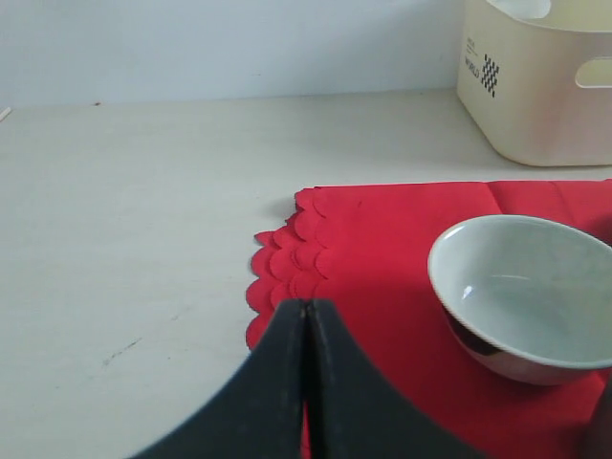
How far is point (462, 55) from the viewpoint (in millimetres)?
576

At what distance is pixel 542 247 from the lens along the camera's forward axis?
0.323 metres

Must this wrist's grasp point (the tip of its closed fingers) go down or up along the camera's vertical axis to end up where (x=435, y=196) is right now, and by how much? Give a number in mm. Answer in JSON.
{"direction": "up", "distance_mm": 43}

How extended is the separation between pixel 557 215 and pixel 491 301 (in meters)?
0.128

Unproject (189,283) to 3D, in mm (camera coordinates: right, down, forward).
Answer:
(-90, 59, 372)

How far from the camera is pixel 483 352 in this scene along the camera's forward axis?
0.261 metres

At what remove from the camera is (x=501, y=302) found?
336 mm

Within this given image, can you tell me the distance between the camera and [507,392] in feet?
0.934

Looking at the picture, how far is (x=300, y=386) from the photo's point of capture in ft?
0.273

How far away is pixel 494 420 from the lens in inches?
10.68

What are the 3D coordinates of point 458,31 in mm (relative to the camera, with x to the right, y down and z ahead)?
(203, -233, 625)

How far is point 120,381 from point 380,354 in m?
0.168

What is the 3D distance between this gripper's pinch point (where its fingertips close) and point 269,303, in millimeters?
236

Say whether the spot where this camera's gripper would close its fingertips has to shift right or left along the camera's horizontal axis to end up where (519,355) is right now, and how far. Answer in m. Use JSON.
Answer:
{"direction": "right", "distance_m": 0.107}

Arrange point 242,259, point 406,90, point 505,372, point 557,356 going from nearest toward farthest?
point 505,372, point 557,356, point 242,259, point 406,90

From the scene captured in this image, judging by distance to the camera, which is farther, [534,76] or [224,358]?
[534,76]

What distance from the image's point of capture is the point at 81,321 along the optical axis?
1.132 ft

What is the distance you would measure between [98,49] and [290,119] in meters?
0.263

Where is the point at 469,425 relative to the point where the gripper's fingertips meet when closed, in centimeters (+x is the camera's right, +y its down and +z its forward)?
(9.2, 9.1, 15.0)

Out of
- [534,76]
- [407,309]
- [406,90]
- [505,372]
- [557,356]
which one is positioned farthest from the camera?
[406,90]

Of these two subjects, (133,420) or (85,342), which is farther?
(85,342)

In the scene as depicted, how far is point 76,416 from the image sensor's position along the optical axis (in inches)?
11.25

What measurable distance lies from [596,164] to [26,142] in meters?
0.631

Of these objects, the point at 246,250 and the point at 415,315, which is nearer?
the point at 415,315

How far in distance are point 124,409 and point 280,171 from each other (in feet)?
0.927

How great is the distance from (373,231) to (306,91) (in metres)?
0.324

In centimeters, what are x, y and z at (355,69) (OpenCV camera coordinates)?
(7.0, -19.1, 64.9)
